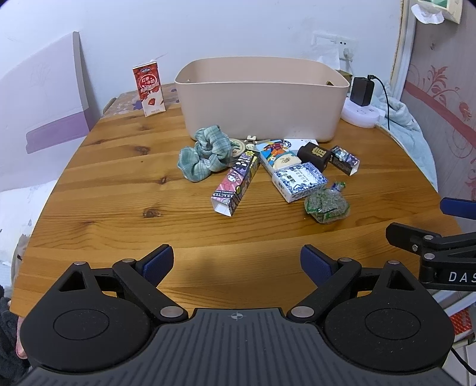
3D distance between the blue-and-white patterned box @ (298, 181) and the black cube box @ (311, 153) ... 61 millimeters.
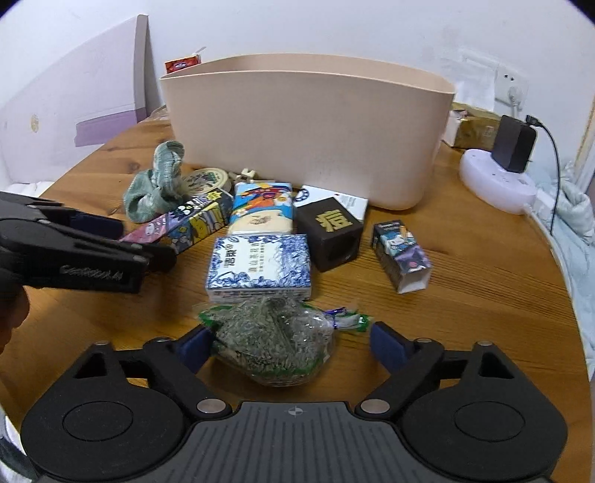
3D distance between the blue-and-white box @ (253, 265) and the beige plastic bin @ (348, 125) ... 126 millimeters.
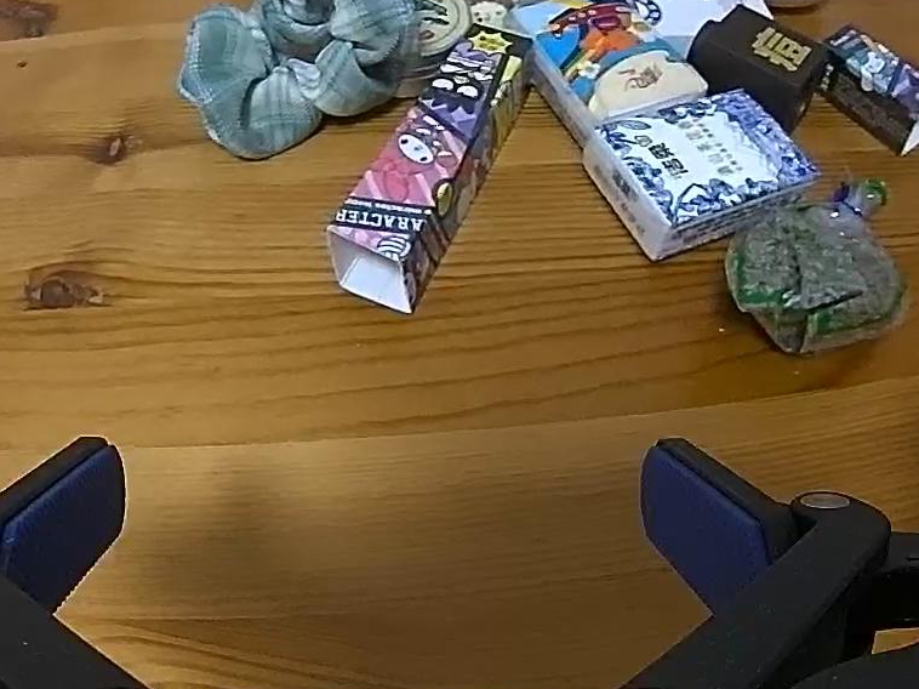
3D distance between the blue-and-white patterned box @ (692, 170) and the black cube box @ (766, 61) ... 60 millimeters.
